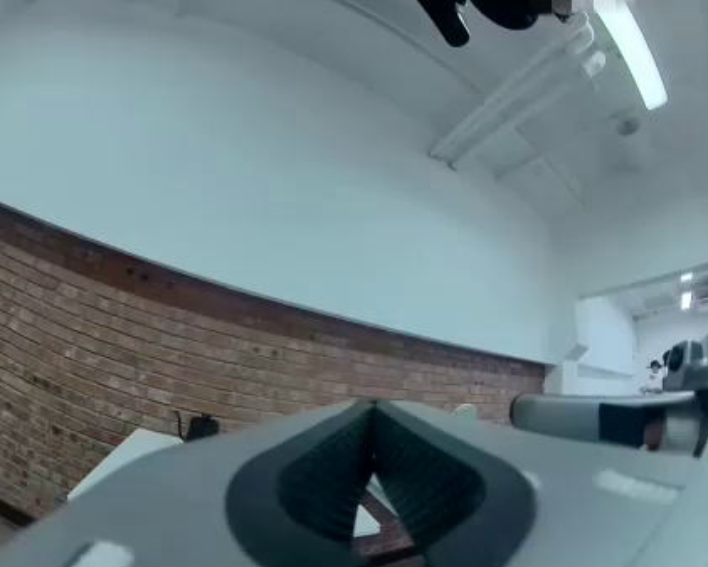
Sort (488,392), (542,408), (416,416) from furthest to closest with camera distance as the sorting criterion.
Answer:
(488,392) → (542,408) → (416,416)

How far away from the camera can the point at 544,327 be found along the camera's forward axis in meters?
1.931

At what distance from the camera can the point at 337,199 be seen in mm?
1267

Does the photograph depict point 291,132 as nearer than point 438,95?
Yes

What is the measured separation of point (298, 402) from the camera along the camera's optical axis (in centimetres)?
110.3

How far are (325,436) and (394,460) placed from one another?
33mm

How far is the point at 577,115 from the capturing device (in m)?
1.333

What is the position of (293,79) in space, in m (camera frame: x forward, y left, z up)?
(1.313, 0.395, 1.250)

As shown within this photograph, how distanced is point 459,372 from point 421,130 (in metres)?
1.792

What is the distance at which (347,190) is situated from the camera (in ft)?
4.288

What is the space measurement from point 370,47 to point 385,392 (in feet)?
7.032

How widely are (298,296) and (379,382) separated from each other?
63.4cm

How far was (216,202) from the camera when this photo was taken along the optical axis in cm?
100.3

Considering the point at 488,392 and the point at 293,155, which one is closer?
the point at 293,155

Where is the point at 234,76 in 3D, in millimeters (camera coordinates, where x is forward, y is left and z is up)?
(1148, 698, 1163)

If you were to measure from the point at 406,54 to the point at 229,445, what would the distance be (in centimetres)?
203.3

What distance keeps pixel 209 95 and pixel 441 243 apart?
1576 millimetres

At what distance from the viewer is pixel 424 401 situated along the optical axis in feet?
4.558

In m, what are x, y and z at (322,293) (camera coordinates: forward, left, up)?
(1.129, 0.142, -0.045)

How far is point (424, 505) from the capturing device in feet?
0.227

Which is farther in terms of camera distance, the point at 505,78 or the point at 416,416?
the point at 505,78

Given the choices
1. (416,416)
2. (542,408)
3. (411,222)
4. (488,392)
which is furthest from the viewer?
(488,392)

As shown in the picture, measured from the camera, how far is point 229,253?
0.992 m
